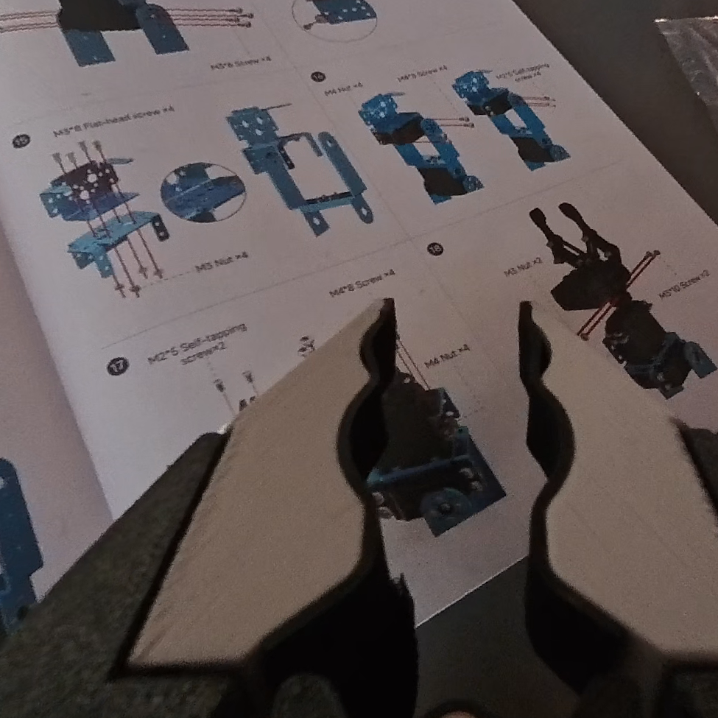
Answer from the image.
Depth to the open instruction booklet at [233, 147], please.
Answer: ~205 millimetres
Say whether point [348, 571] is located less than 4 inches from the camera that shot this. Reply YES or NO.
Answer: YES
